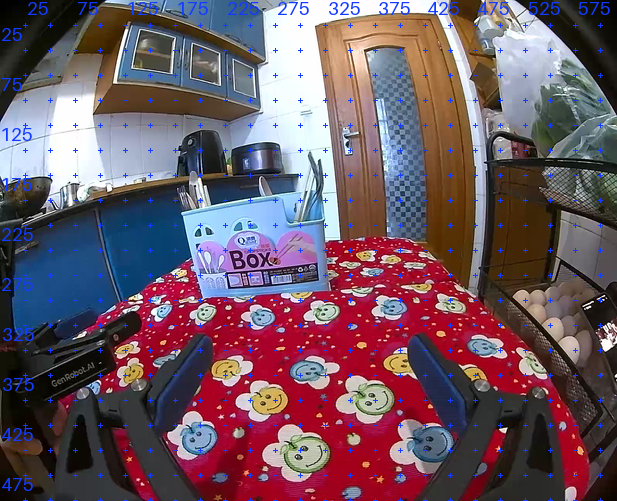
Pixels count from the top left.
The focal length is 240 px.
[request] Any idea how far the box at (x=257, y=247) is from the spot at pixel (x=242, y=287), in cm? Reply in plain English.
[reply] Around 6.2 cm, point to point.
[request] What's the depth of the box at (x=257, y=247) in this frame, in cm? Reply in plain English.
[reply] Estimated at 28.7 cm.
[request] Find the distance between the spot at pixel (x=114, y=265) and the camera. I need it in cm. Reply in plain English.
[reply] Around 52.0 cm.
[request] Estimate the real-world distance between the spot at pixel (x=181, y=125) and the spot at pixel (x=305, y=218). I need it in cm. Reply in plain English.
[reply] I'd say 141.1 cm.
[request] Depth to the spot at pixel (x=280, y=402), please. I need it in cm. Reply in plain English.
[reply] Roughly 14.9 cm from the viewpoint.
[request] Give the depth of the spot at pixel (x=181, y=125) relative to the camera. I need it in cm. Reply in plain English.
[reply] I'd say 113.3 cm.
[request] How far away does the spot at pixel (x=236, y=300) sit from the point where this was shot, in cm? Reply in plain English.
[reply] I'd say 29.2 cm.
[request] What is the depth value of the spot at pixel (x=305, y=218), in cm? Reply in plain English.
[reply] I'd estimate 32.3 cm.
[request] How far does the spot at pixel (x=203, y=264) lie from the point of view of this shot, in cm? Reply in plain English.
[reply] Its depth is about 30.3 cm.
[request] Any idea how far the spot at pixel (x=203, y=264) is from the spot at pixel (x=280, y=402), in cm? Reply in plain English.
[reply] 22.3 cm
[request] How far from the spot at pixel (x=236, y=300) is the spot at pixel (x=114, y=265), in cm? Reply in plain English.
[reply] Around 53.1 cm, point to point.
